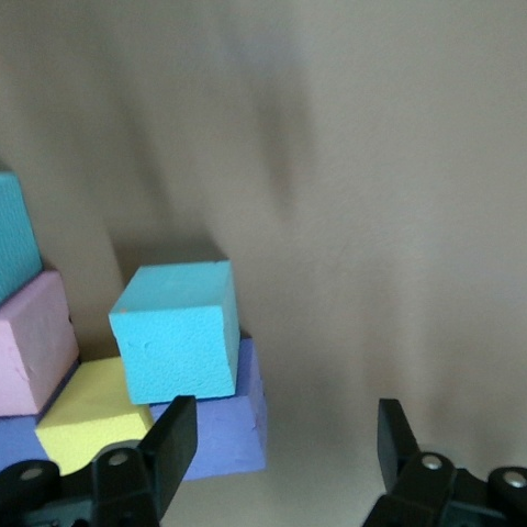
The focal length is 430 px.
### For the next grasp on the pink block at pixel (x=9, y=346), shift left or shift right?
left

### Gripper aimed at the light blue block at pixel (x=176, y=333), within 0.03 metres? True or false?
False.

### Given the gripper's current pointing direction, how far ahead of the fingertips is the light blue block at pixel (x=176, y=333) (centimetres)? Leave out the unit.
5.0

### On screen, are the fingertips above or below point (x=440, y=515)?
Above.

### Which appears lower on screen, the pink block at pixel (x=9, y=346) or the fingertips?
The fingertips.

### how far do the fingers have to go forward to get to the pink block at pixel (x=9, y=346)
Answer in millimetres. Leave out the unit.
56

